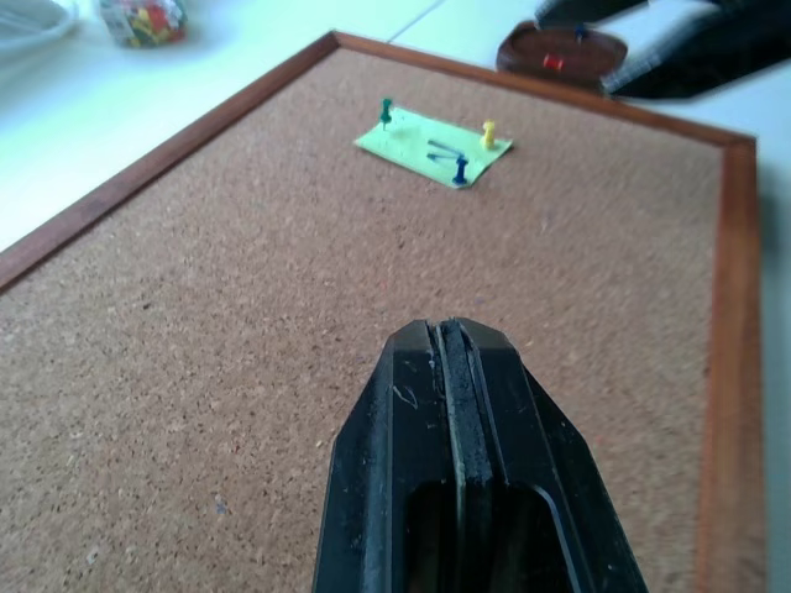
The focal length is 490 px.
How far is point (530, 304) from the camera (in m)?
0.199
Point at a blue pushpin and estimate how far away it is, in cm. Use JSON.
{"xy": [462, 161], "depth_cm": 24.3}
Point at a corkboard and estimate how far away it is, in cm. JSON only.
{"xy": [190, 352], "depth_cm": 17.9}
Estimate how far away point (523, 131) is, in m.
0.284
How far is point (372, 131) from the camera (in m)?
0.277
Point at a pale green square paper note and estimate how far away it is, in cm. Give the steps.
Location: (418, 142)
Edge pixels: (371, 131), (488, 166)
Span in pixels = sqrt((488 - 371)**2 + (166 - 131)**2) = 122 px
Physical span ~ 7.0 cm
Distance from the camera = focal length * physical span / span in pixels = 490 * 7.0 / 122 = 28.1 cm
